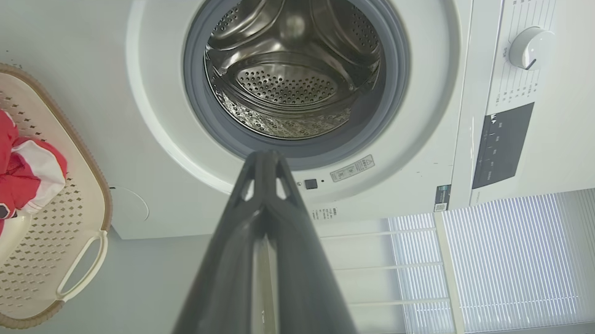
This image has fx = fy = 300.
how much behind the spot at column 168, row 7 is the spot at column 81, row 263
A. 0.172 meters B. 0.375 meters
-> A
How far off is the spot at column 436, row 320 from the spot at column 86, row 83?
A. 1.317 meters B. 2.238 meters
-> B
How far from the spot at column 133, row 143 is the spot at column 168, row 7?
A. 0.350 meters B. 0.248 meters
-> B
